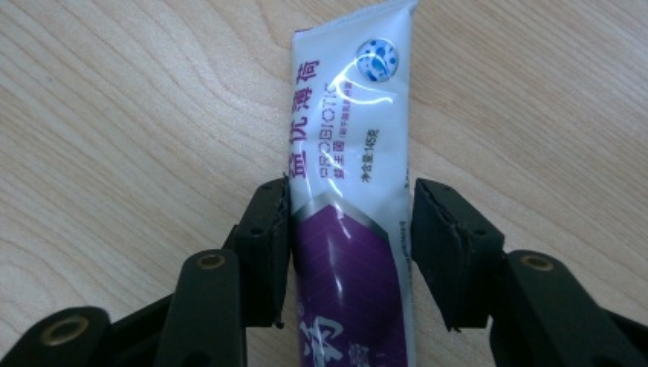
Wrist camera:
Which is nearest the camera out of pixel <473, 38> and pixel <277, 283>?
=> Pixel <277, 283>.
How far from the camera would you say pixel <55, 28> is (cm)?
=> 12.4cm.
Please report the distance between the lens and pixel <469, 201>. (in cm)
=> 11.8cm.
